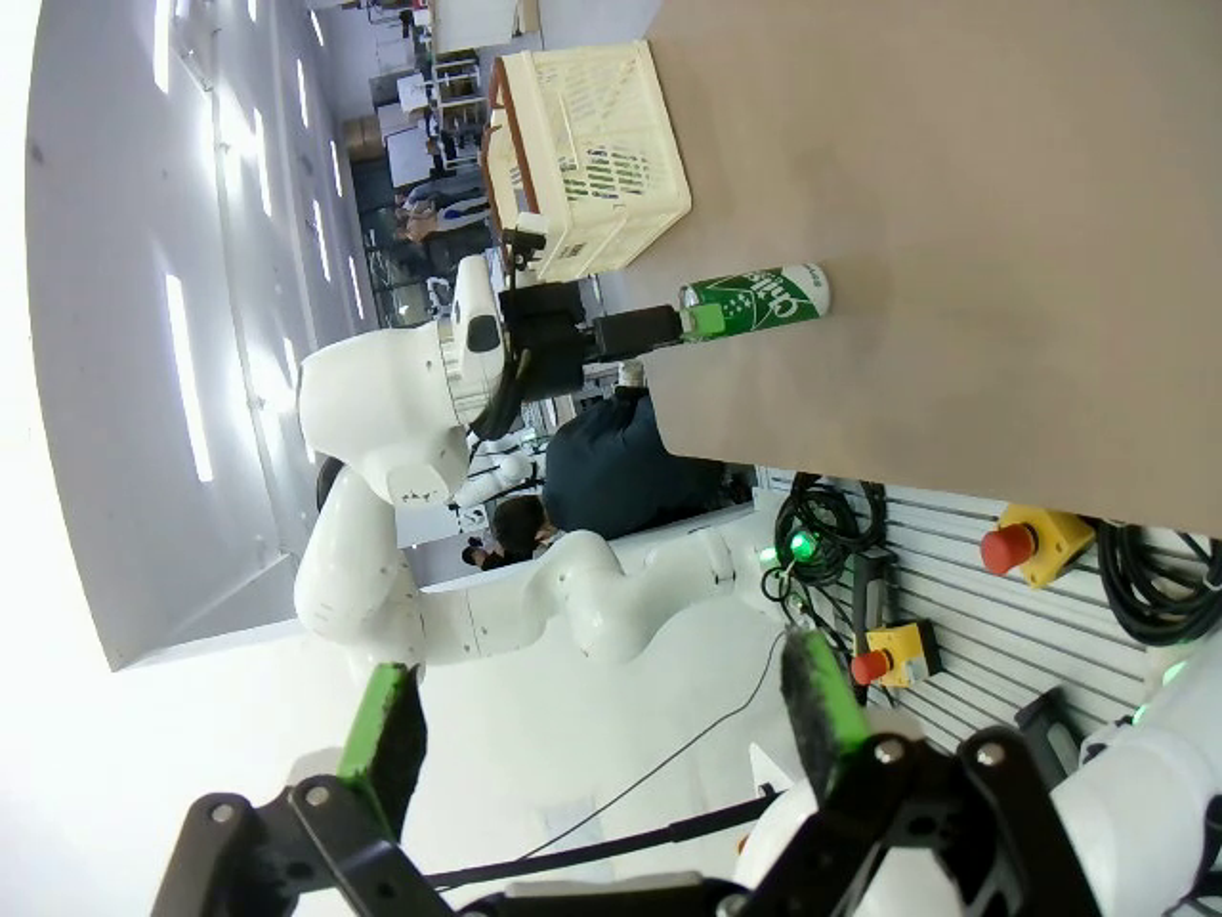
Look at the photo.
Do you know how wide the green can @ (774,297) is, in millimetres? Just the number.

53

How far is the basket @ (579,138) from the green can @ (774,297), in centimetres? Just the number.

37.7

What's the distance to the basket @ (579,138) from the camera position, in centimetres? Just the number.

77.8

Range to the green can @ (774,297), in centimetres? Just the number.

57.4

